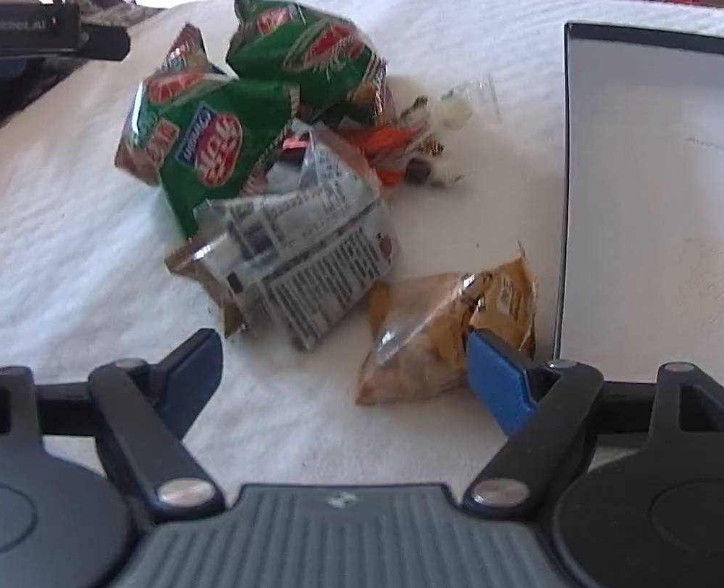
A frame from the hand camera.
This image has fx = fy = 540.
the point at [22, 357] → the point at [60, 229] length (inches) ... 4
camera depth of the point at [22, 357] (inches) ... 10
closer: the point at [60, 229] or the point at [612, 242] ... point at [612, 242]
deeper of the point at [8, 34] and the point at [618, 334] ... point at [618, 334]
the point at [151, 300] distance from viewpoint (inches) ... 11
